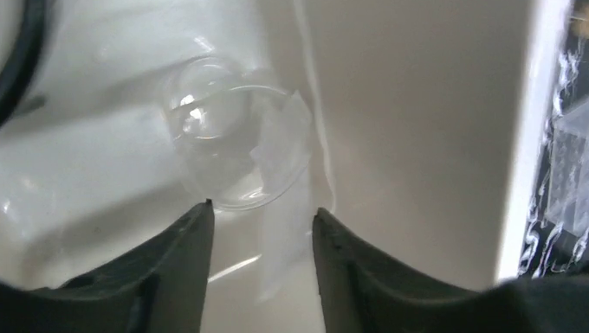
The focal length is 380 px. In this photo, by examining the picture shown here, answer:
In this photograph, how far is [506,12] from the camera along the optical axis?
0.087m

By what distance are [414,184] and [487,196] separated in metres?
0.031

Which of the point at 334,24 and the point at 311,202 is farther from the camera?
the point at 311,202

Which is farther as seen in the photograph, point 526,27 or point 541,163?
point 541,163

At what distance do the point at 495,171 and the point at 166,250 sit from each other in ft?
0.302

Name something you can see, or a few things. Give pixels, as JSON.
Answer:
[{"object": "glass beaker", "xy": [230, 147]}]

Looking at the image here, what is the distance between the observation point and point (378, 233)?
0.184 metres

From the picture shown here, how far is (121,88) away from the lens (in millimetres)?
184

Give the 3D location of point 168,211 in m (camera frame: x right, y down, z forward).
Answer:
(-0.078, 0.028, 0.226)

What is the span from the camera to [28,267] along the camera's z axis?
19.5 cm

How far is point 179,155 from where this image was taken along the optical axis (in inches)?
8.41

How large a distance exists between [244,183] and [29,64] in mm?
177

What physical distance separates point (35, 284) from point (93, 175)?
71 mm

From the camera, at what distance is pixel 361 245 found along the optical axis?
0.328 ft

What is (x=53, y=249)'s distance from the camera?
20.4 cm

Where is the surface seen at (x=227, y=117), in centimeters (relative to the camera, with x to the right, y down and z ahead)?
(-3.9, -2.9, 21.5)

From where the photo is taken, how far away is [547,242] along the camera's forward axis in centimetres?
47.7

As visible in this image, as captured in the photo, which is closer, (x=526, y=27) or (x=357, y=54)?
(x=526, y=27)
